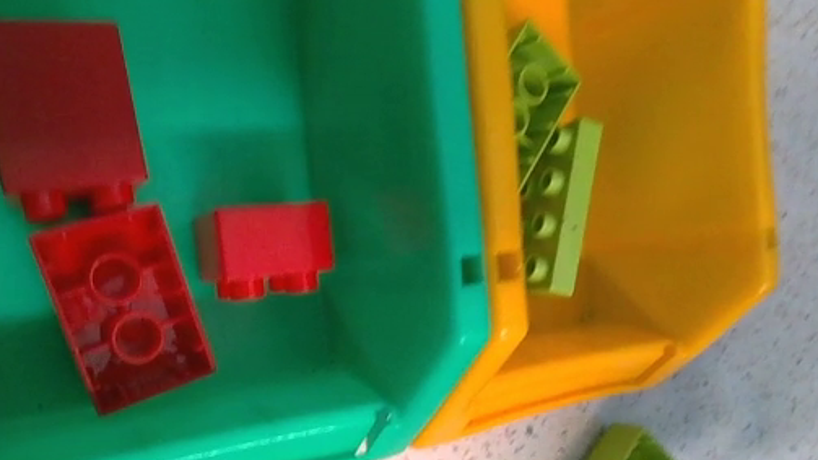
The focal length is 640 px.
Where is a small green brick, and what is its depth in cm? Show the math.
Location: (556, 192)
Edge pixels: (538, 291), (567, 128)
Size in pixels = √((567 − 538)² + (291 − 128)²) = 166 px
Actual size ≈ 5.8 cm
Depth = focal length × actual size / size in pixels = 640 × 5.8 / 166 = 22.4 cm
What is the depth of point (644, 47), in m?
0.227
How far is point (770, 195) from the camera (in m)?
0.204
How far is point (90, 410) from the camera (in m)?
0.166
